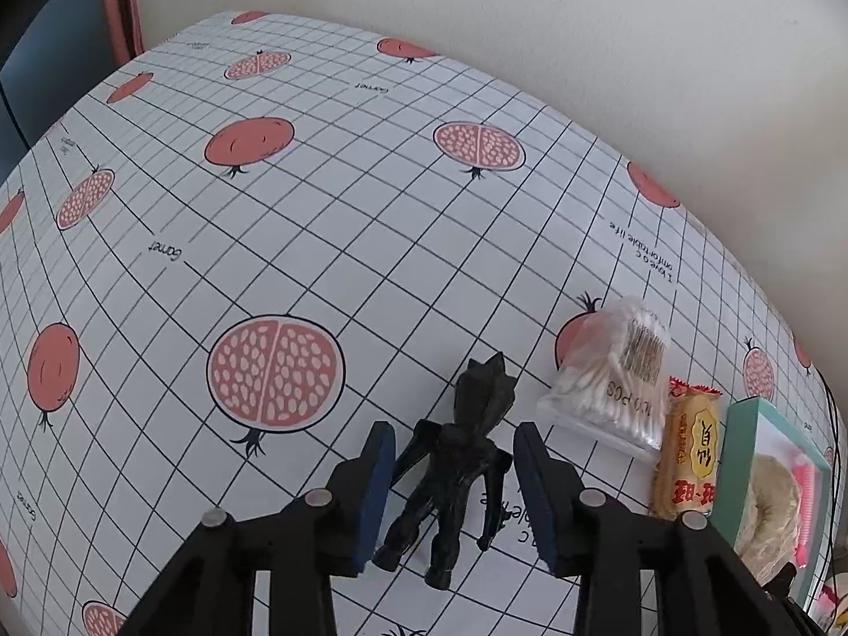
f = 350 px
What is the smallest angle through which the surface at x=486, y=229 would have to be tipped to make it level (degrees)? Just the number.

0

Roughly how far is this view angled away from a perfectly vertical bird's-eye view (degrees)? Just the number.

25

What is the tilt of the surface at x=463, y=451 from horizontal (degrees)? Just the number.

20

